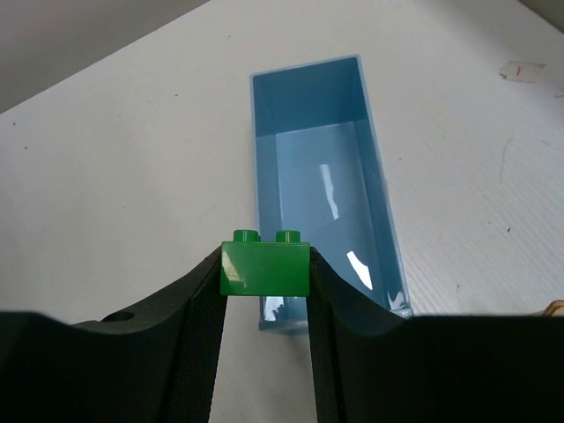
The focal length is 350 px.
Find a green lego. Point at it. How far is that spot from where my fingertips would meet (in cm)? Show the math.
Where the fingertips would meet: pixel (267, 255), depth ≈ 14.9 cm
Green lego: pixel (267, 269), depth ≈ 12.5 cm
Forward = object depth − fingertip depth = 12.5 − 14.9 = -2.4 cm
Right of the fingertips ≈ 0.1 cm
Down from the fingertips ≈ 0.2 cm
Distance = √(forward² + right² + down²) = √((-2.4)² + 0.1² + 0.2²) = 2.4 cm
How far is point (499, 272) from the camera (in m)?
0.226
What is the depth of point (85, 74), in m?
0.379
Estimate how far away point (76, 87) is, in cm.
37.4
